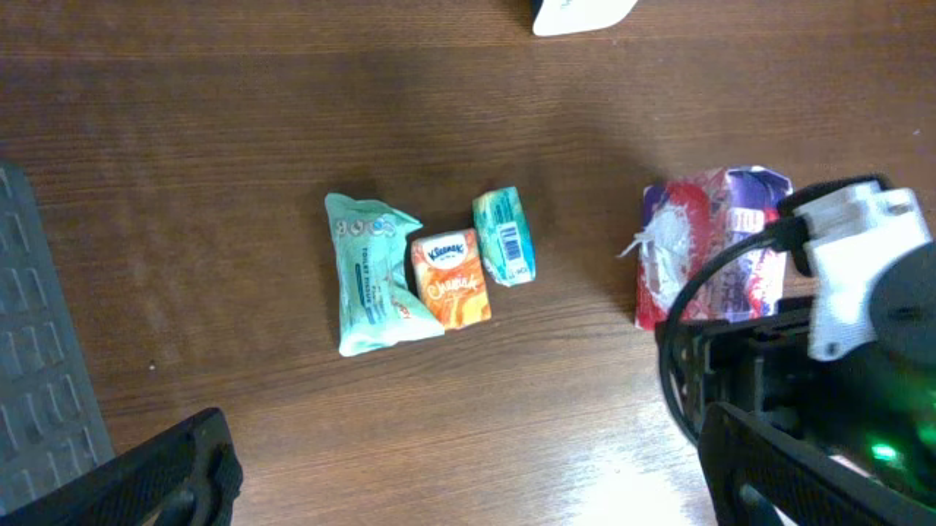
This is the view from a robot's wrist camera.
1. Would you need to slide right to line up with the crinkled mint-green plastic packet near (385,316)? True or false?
false
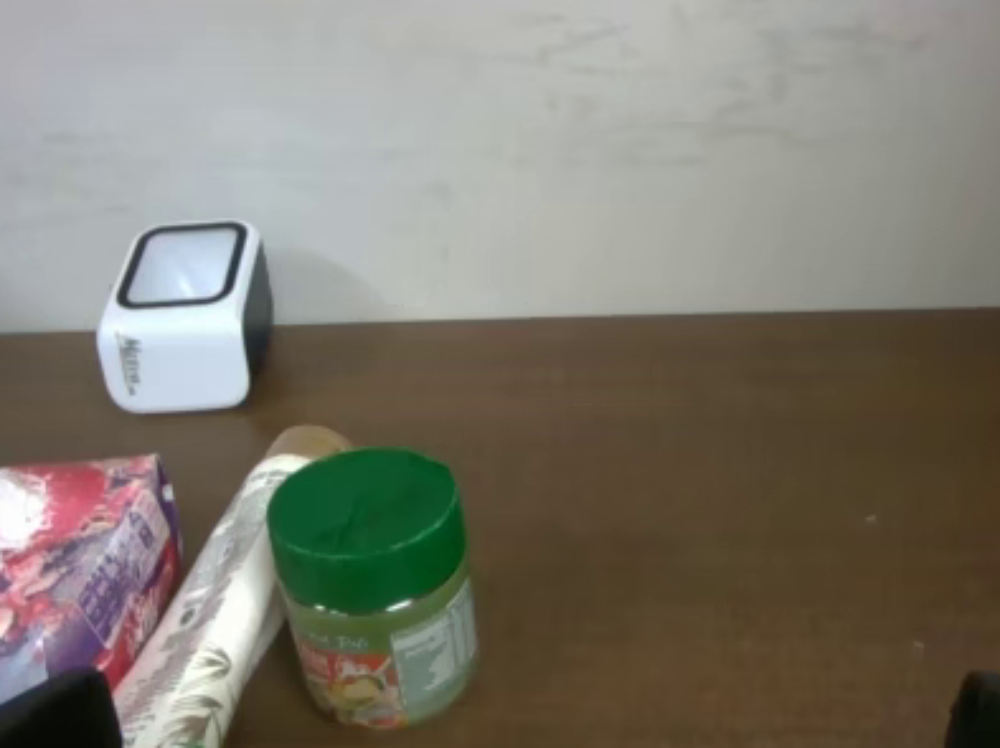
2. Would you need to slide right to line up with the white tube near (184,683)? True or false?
false
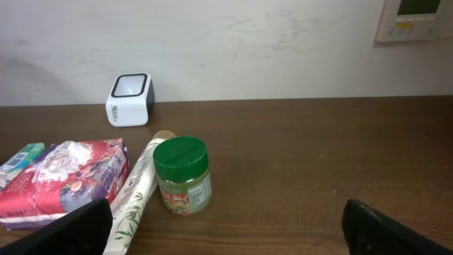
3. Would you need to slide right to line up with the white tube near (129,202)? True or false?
false
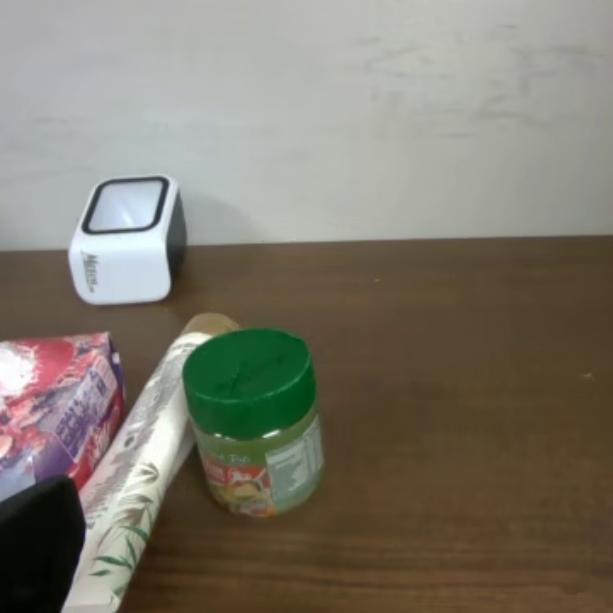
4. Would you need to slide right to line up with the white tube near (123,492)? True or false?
false
